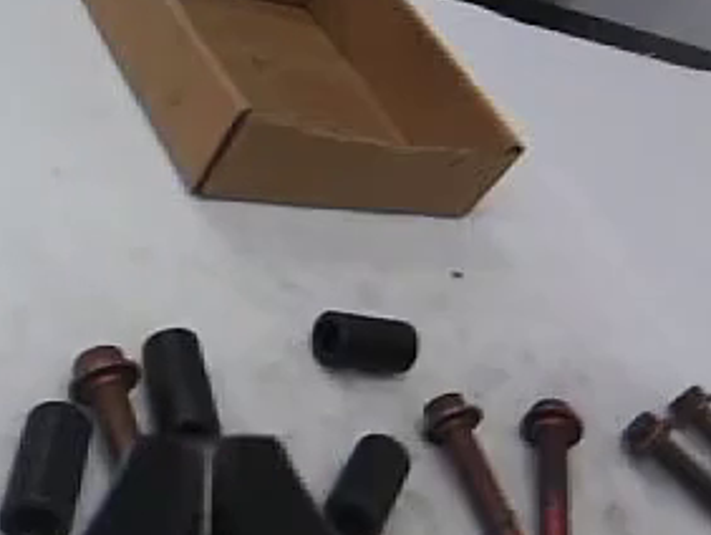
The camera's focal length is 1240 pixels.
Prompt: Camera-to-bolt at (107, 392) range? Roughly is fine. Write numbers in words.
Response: Three hundred twenty-eight millimetres

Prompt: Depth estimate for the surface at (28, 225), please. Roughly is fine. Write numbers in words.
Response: Three hundred seventy-four millimetres

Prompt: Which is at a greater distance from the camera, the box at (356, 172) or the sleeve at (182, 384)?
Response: The box

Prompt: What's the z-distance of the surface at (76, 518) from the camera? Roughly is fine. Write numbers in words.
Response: Three hundred five millimetres

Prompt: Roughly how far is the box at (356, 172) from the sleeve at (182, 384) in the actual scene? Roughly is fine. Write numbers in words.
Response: One hundred fifty-four millimetres

